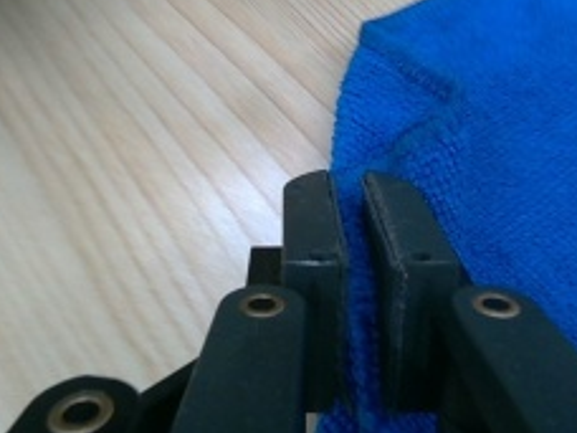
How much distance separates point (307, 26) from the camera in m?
0.169

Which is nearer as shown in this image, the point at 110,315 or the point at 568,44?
the point at 110,315

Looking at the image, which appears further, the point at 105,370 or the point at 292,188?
the point at 105,370

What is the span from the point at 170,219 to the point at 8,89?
0.071 meters

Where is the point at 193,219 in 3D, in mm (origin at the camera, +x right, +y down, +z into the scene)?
(-24, 0, 140)

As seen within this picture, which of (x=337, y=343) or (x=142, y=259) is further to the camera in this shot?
(x=142, y=259)

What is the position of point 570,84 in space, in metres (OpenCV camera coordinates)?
(0.076, -0.035, 0.144)

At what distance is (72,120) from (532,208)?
12.4 cm

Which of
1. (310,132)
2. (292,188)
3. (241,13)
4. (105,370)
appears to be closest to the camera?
(292,188)

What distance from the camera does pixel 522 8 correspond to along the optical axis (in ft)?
0.537

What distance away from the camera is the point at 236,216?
0.459ft

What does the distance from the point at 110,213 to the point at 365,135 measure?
0.224ft

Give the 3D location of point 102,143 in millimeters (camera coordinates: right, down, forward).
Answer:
(-52, -21, 153)

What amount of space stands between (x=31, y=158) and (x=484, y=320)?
0.131 meters

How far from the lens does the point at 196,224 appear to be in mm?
140

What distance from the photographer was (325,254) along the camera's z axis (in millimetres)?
79

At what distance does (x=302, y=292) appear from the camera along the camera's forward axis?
3.09 inches

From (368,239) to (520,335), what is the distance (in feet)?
0.124

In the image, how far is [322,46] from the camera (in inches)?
6.49

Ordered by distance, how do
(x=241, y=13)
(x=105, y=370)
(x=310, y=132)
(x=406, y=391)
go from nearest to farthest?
(x=406, y=391) → (x=105, y=370) → (x=310, y=132) → (x=241, y=13)

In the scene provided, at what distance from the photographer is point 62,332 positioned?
0.423 feet

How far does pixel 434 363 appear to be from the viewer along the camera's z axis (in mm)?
77

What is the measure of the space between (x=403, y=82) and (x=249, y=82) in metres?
0.045
